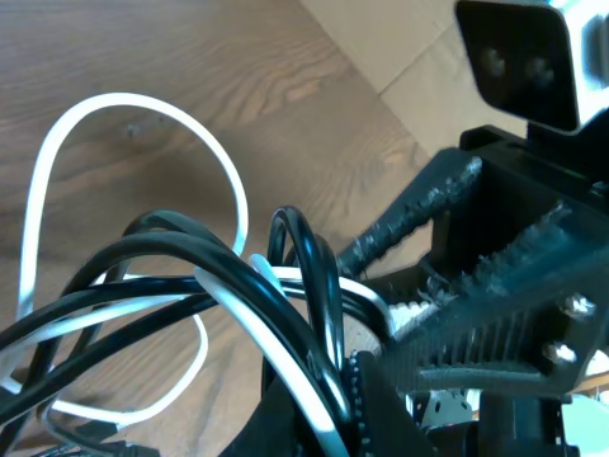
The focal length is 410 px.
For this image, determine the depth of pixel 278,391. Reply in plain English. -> The distance from the camera to pixel 278,391 is 7.3cm.
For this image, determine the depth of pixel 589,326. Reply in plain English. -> The distance from the camera to pixel 589,326 is 11.3cm.
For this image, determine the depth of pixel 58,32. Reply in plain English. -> The distance from the camera to pixel 58,32 is 42.6cm.
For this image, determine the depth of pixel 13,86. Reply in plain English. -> The distance from the camera to pixel 13,86 is 36.9cm.
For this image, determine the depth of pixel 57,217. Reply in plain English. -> The distance from the camera to pixel 57,217 is 33.8cm.
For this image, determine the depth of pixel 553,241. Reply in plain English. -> The distance from the camera to pixel 553,241 is 10.8cm.
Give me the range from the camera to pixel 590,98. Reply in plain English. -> Pixel 590,98 lies at roughly 10.1cm from the camera.
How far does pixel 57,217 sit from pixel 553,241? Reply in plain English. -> In the real scene, pixel 553,241 and pixel 57,217 are separated by 35.0cm, point to point.
